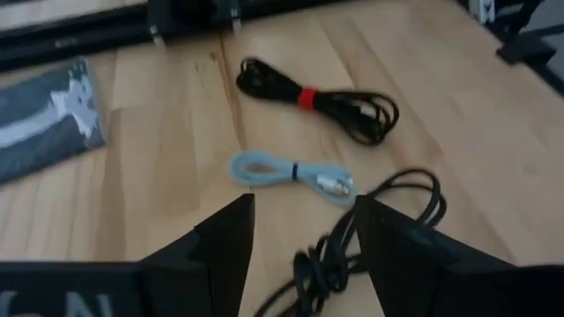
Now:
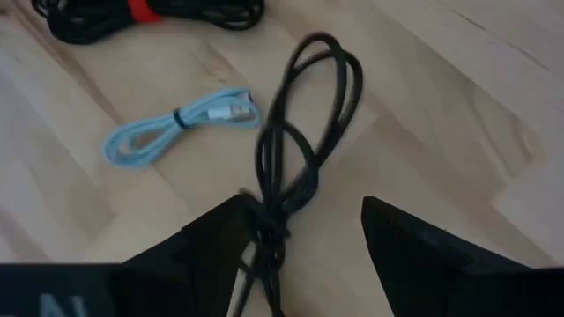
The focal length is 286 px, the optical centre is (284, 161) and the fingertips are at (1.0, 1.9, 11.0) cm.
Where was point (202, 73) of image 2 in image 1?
[319, 155]
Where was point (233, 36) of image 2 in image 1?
[353, 144]
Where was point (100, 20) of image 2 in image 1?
[272, 90]
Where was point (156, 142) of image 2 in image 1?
[266, 175]
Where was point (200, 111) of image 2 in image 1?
[312, 173]
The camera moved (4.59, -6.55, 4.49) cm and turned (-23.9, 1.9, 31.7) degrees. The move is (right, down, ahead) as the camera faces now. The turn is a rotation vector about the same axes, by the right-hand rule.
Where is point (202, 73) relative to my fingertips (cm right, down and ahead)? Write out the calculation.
In image 1: (319, 155)
Lens distortion: small
With the camera's turn undone = (319, 155) rotated by (23.9, -1.9, -31.7) degrees = (269, 16)
Disparity in x = 269 - 202 = 67 px
Pixels from centre = 269 - 284 = -15 px
Depth = (focal length * move right - pixels from centre * move ahead) / disparity = (286 * 4.59 - (-15) * 4.49) / 67 = (1312.74 - (-67.35)) / 67 = 1380.09 / 67 = 20.6 cm
Right of the camera = (x - centre x) * depth / focal length = (202 - 284) * 20.6 / 286 = -5.9 cm
Down from the camera = (y - centre y) * depth / focal length = (73 - 161) * 20.6 / 286 = -6.3 cm
From the fingertips = (right, down, depth) - fingertips = (-5.9, -6.3, 20.6) - (1.0, 1.9, 11.0) = (-6.9, -8.2, 9.6) cm
If I closed now, would that point be between the fingertips? no
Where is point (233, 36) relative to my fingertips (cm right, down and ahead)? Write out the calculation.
In image 1: (353, 144)
Lens distortion: small
With the camera's turn undone = (353, 144) rotated by (23.9, -1.9, -31.7) degrees = (295, -18)
Disparity in x = 295 - 233 = 62 px
Pixels from centre = 295 - 284 = 11 px
Depth = (focal length * move right - pixels from centre * move ahead) / disparity = (286 * 4.59 - 11 * 4.49) / 62 = (1312.74 - 49.39) / 62 = 1263.35 / 62 = 20.4 cm
Right of the camera = (x - centre x) * depth / focal length = (233 - 284) * 20.4 / 286 = -3.6 cm
Down from the camera = (y - centre y) * depth / focal length = (36 - 161) * 20.4 / 286 = -8.9 cm
From the fingertips = (right, down, depth) - fingertips = (-3.6, -8.9, 20.4) - (1.0, 1.9, 11.0) = (-4.6, -10.8, 9.4) cm
If I closed now, would that point be between the fingertips? no
